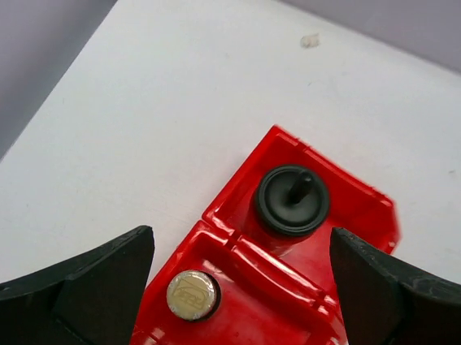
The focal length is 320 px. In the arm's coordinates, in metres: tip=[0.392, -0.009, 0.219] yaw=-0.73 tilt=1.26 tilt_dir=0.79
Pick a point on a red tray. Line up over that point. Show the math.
Red tray: pixel (272, 334)
Where the gripper would land: (215, 281)
Error right in the image ~ 0.061 m
Error up in the image ~ -0.052 m
Image right, in the arm's axes = (cos(yaw), sin(yaw)) = (cos(-0.73), sin(-0.73)) = (0.745, -0.667)
Image up, in the arm's axes = (-sin(yaw), cos(yaw)) = (0.667, 0.745)
Move = error right * image right + error up * image up = 0.061 * (0.745, -0.667) + (-0.052) * (0.667, 0.745) = (0.011, -0.079) m
Goal = tip + move = (0.392, -0.009) + (0.011, -0.079) = (0.403, -0.088) m
Length of the move = sqrt(0.011**2 + (-0.079)**2) = 0.080 m
Already lined up (within 0.02 m)? 0.080 >= 0.02, so no
